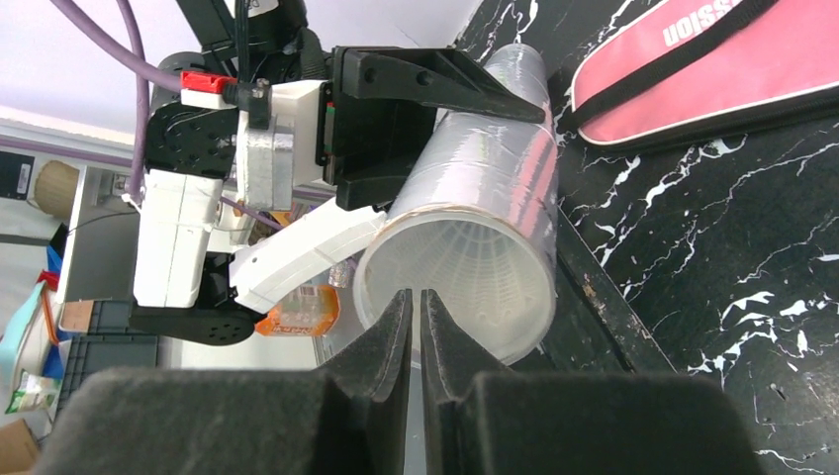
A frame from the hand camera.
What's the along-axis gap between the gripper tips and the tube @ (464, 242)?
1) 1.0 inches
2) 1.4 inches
2
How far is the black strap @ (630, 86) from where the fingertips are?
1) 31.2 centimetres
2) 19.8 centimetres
1
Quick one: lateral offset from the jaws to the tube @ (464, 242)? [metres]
right 0.020 metres
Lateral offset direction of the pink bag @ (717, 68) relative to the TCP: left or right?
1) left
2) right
2
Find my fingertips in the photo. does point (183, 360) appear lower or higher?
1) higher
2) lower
2
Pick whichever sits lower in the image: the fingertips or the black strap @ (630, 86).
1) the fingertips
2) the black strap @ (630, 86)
1
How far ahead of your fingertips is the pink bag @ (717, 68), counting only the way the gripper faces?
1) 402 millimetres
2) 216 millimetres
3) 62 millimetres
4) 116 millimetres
2
